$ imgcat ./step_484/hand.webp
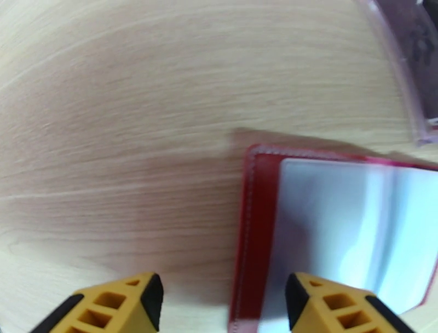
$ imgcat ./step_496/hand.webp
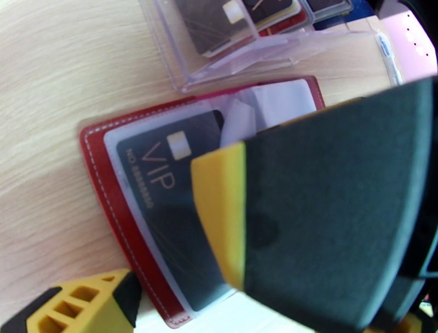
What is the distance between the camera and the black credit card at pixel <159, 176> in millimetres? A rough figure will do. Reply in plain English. Relative to the camera, the black credit card at pixel <159, 176> sits at a depth of 93 millimetres.
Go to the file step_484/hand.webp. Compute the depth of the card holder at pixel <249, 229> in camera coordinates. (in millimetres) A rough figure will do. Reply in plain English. Measured from the camera, the card holder at pixel <249, 229> is 102 millimetres away.
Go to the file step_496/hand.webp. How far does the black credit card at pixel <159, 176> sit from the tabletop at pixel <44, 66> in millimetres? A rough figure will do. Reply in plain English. Taking depth into account, the tabletop at pixel <44, 66> and the black credit card at pixel <159, 176> are 79 millimetres apart.
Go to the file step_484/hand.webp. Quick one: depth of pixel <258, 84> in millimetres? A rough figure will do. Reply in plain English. Looking through the camera, pixel <258, 84> is about 100 millimetres away.
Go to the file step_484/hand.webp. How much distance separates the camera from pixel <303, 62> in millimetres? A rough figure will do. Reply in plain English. From where the picture was taken, pixel <303, 62> is about 98 millimetres away.
